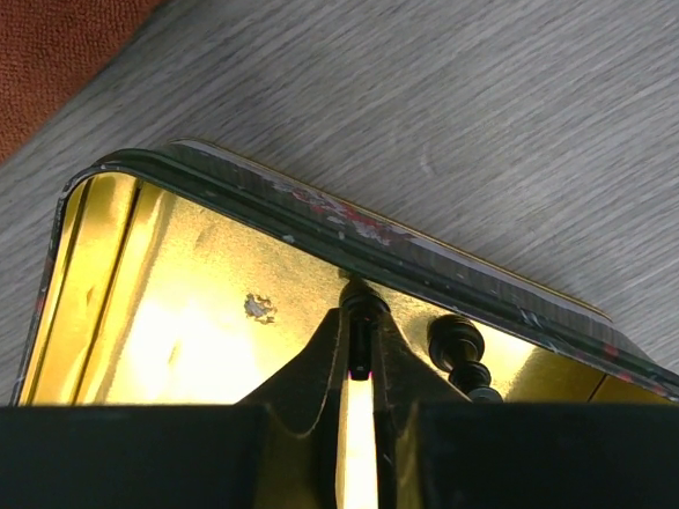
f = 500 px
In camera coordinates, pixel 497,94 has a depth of 0.148 m.
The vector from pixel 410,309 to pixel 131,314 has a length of 0.092 m.
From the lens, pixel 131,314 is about 0.168 m away.
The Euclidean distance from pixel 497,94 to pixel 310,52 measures 0.057 m.
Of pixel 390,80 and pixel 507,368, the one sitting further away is pixel 507,368.
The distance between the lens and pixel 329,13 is 0.142 m.
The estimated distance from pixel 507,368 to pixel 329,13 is 0.129 m.
